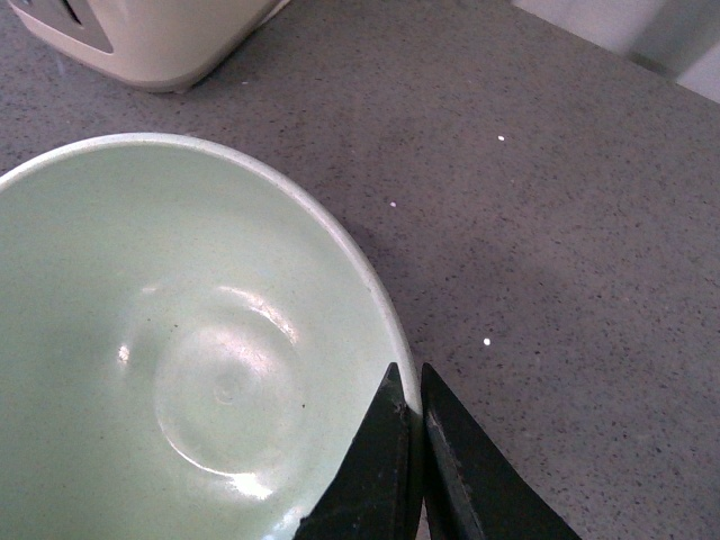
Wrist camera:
Prompt: What's the camera's distance to the spot at [537, 380], in m?
Response: 0.266 m

Prompt: Can you tell how far the spot at [497, 20] is from the camera, in m?
Response: 0.374 m

Prompt: Tell me the distance from the viewpoint to the spot at [686, 255]. (Unit: m)
Response: 0.303 m

